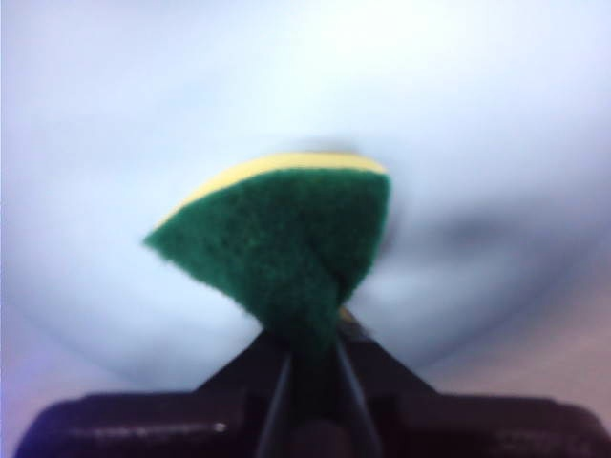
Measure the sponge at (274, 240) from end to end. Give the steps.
Actual size: about 5.8 cm
Edges: (233, 298), (337, 153)
Size in pixels = sqrt((337 - 233)^2 + (298 - 153)^2) = 178 px
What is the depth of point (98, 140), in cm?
14.7
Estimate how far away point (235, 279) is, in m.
0.123
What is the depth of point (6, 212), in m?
0.157
